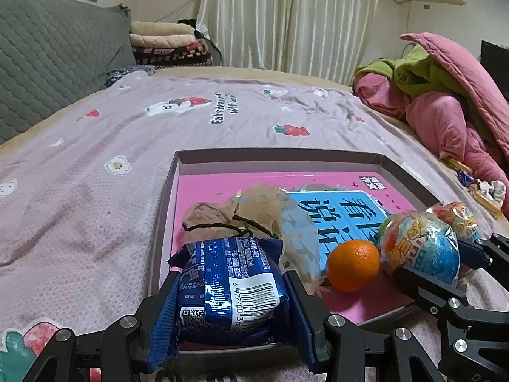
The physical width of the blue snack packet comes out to 4.9 cm.
